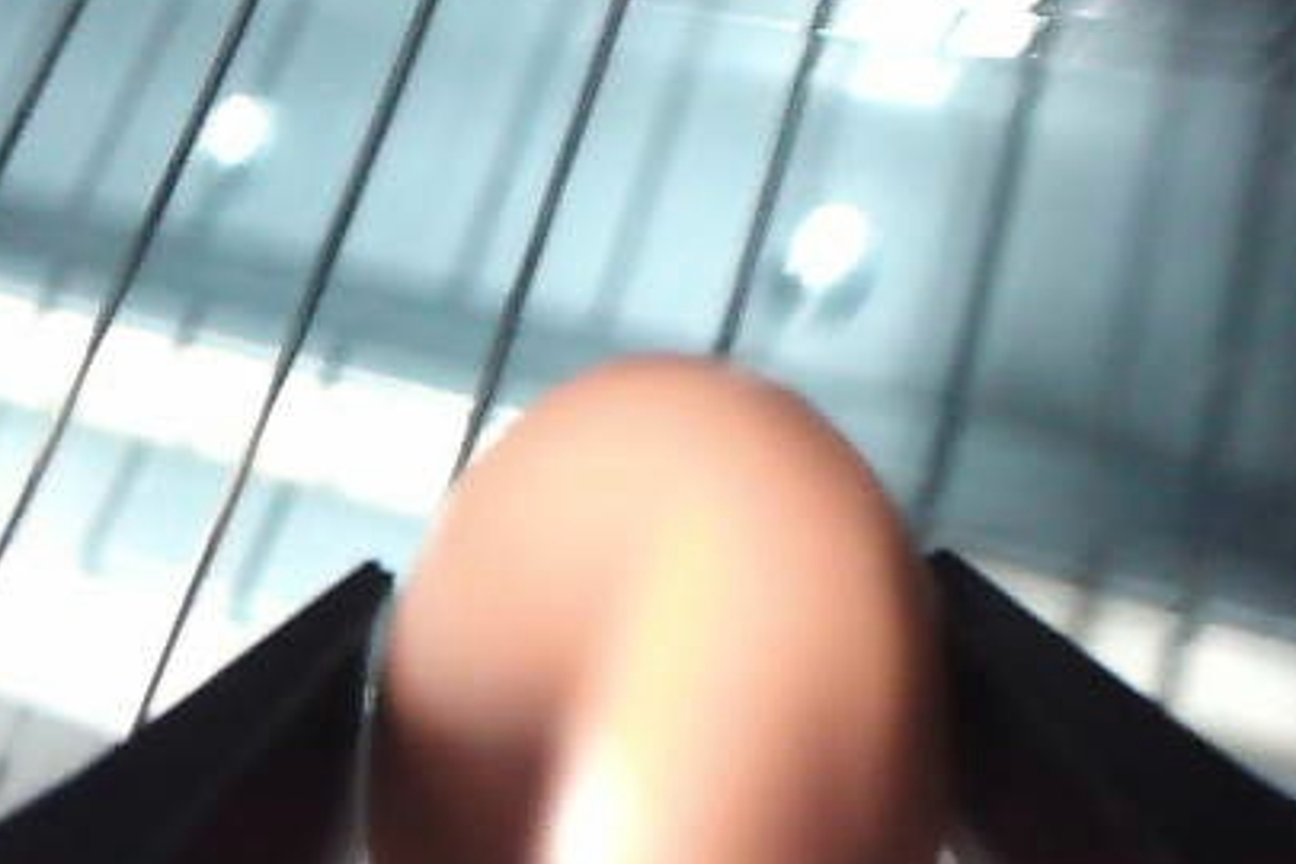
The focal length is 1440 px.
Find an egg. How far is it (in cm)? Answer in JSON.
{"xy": [660, 724], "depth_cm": 8.9}
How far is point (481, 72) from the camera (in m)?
0.235
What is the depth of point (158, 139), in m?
0.244
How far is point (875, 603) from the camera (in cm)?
9.8
